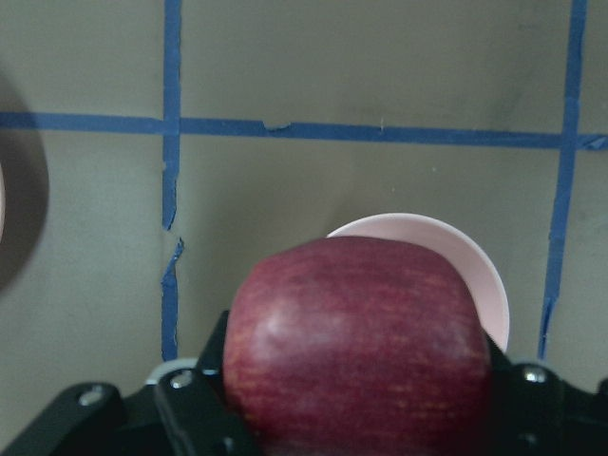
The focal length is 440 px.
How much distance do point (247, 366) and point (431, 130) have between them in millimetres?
207

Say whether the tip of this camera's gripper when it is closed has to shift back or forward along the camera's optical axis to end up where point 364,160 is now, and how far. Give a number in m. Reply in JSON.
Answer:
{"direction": "forward", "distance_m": 0.110}

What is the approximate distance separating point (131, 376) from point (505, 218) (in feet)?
0.837

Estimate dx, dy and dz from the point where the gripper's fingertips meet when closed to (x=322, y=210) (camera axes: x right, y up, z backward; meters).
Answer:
(-0.005, 0.048, -0.113)

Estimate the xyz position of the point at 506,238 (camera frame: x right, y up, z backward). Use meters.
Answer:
(0.123, -0.008, -0.280)

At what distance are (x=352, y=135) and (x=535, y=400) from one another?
0.640 ft

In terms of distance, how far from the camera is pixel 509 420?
0.087m

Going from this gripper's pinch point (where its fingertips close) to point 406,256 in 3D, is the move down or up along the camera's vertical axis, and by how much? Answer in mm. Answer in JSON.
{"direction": "up", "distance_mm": 30}

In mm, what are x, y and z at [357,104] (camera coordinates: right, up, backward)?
(27, 73, -265)

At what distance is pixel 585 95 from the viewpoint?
271 mm

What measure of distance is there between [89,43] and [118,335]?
0.573 ft

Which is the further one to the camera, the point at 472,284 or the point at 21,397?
the point at 21,397

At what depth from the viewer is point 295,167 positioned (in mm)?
268

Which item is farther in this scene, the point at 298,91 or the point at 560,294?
the point at 560,294

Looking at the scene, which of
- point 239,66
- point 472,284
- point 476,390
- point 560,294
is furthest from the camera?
point 560,294

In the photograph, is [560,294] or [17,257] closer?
[17,257]

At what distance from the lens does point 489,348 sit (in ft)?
0.403

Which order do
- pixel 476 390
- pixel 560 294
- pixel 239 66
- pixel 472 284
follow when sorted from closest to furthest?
pixel 476 390 < pixel 472 284 < pixel 239 66 < pixel 560 294

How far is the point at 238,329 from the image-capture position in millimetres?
111

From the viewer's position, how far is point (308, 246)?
0.127 metres

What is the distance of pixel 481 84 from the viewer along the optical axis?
26.7 cm

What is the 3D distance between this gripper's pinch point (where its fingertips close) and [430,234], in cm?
9.4

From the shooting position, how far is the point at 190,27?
0.256 metres

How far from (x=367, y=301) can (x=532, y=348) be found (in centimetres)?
23.4

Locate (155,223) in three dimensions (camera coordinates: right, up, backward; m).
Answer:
(-0.094, 0.002, -0.268)

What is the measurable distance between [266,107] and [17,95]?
0.469ft

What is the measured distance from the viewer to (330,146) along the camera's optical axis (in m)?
0.268
